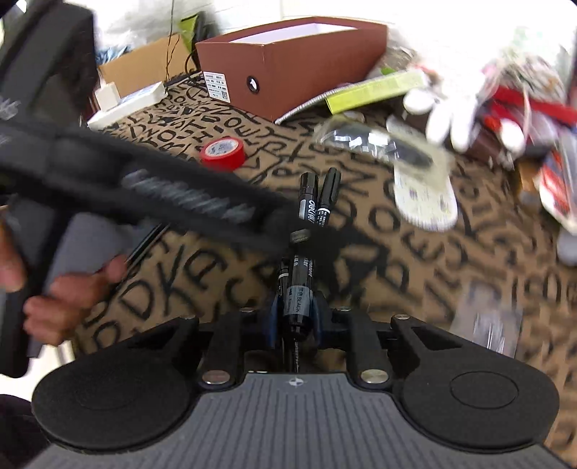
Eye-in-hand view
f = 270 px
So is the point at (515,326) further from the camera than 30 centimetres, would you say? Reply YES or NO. NO.
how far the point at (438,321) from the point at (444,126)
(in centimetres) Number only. 20.5
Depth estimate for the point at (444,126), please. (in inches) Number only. 9.5
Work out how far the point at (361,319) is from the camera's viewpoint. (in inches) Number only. 3.5
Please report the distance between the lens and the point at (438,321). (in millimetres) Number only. 150
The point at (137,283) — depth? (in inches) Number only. 7.5
